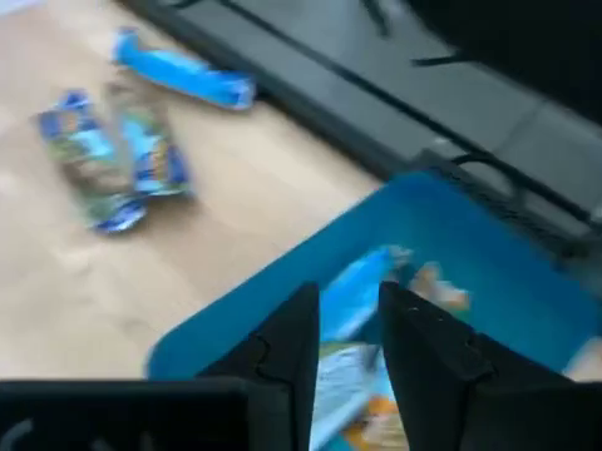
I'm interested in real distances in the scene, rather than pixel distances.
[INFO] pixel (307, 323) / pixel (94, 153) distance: 27 centimetres
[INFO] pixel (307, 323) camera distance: 8 centimetres
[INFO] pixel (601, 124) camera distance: 170 centimetres
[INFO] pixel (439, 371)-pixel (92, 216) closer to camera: pixel (439, 371)
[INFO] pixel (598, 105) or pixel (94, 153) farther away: pixel (598, 105)
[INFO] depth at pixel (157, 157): 28 centimetres
